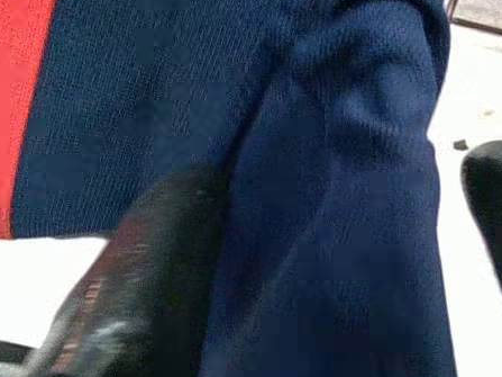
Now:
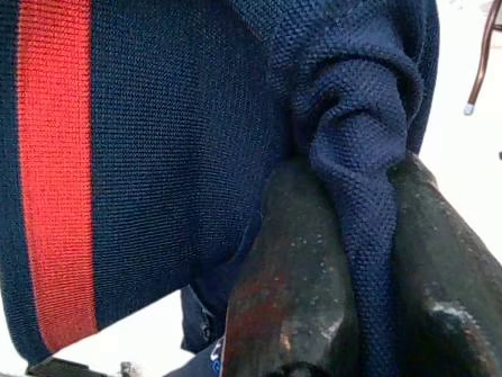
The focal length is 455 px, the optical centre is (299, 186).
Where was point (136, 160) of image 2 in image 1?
moved
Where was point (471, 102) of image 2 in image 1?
hidden
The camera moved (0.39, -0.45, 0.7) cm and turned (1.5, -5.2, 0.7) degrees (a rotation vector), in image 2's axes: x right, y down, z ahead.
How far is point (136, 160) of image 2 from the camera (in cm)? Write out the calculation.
Same point in image 1: it moved, so can't triangulate
Depth ≈ 10.2 cm
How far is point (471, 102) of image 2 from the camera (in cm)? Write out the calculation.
Same point in image 1: hidden, so can't triangulate
Depth ≈ 112.8 cm
